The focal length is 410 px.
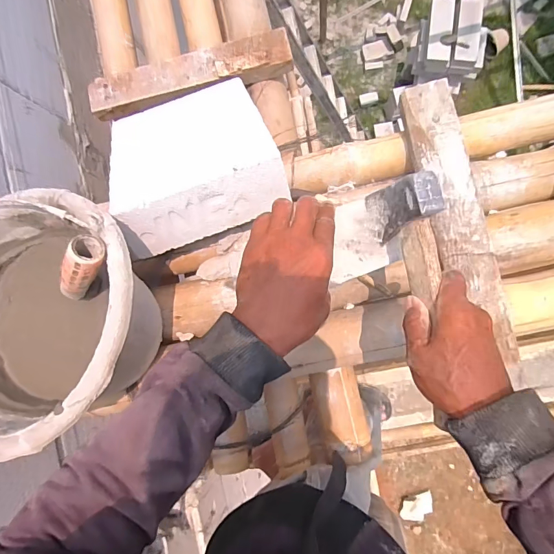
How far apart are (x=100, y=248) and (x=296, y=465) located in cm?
41.1

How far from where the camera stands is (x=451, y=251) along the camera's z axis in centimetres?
47.6

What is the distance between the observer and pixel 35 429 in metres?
0.345

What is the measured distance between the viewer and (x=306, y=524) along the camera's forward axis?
15.30 inches

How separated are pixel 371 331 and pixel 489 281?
0.489 feet

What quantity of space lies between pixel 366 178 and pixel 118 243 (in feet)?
1.073

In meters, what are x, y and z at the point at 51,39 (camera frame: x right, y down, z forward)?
(-0.449, -0.473, 0.807)

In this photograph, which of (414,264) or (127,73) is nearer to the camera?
(414,264)

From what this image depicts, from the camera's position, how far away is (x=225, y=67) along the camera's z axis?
585mm

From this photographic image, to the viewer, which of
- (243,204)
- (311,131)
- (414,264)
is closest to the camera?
(414,264)

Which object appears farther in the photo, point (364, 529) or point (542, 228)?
point (542, 228)

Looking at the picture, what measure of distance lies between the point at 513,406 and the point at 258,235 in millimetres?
235

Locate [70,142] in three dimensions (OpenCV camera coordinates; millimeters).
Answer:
(-406, -265, 796)

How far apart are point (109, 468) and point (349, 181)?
1.393 ft

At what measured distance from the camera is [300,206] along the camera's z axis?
1.172ft

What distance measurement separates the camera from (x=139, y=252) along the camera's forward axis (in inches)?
18.91

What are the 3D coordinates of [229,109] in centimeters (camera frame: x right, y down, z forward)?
(-6.3, -22.2, 53.7)

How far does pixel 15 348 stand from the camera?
1.547 feet

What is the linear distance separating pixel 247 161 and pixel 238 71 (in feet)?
0.745

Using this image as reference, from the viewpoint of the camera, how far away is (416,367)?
328mm

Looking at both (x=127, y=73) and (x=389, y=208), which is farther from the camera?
(x=127, y=73)

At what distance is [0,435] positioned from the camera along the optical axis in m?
0.360

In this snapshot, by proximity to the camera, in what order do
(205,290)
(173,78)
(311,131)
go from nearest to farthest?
1. (205,290)
2. (173,78)
3. (311,131)
